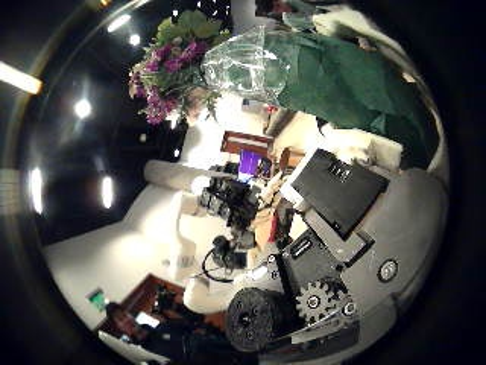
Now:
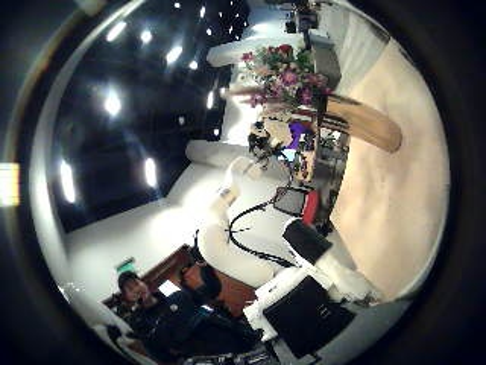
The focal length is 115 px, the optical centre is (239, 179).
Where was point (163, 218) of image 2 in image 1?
[123, 244]
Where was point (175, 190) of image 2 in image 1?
[132, 214]
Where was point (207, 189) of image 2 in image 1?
[167, 213]
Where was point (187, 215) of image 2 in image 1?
[148, 241]
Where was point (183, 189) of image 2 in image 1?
[140, 213]
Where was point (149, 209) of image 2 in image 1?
[105, 233]
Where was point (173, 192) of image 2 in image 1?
[130, 216]
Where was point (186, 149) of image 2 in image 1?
[144, 169]
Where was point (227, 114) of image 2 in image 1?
[188, 136]
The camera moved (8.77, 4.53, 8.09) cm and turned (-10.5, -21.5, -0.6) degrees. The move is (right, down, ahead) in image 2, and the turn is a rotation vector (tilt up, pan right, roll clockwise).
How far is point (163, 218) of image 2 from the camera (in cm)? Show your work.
Same point in image 1: (123, 244)
Lens distortion: too large to triangulate
Estimated depth ≈ 183.3 cm
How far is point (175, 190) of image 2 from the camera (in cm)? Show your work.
Same point in image 1: (132, 214)
Lens distortion: too large to triangulate
Estimated depth ≈ 250.4 cm
